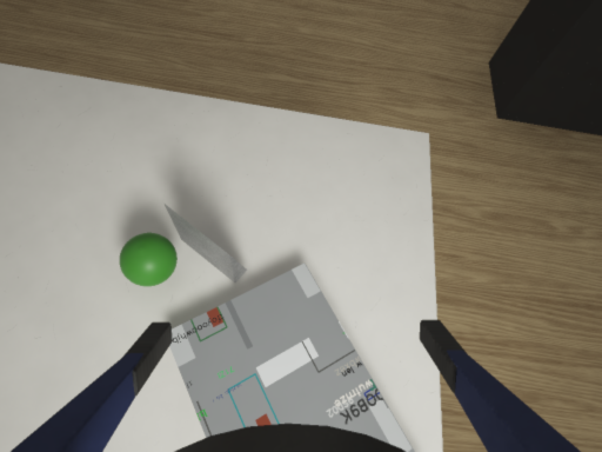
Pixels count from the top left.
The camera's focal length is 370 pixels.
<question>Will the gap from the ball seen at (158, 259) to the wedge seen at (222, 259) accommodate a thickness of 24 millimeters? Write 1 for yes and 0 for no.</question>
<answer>0</answer>
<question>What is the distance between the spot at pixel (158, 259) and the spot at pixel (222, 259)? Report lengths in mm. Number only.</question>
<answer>64</answer>
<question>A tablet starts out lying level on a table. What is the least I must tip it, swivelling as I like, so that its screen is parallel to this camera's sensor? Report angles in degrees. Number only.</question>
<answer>26</answer>
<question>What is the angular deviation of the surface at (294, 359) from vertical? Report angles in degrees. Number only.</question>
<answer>90</answer>
